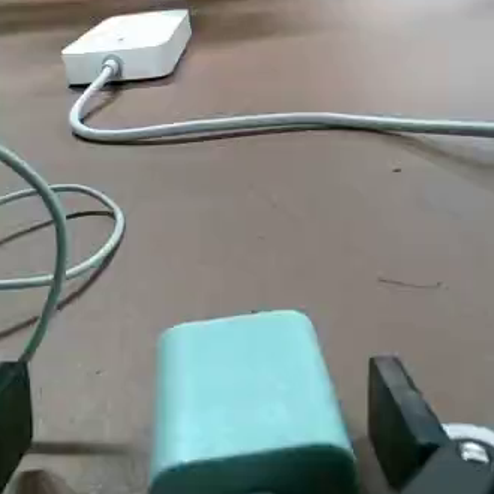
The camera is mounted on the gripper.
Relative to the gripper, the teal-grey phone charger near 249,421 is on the right.
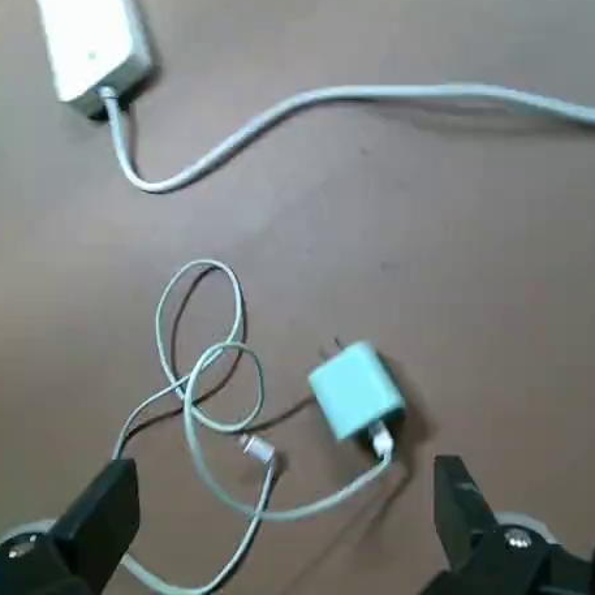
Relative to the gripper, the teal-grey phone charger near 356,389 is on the right.
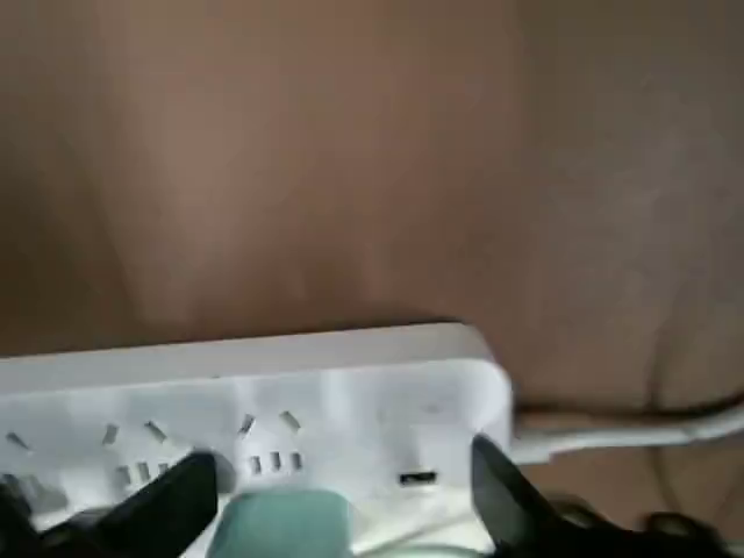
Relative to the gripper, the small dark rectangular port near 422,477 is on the right.
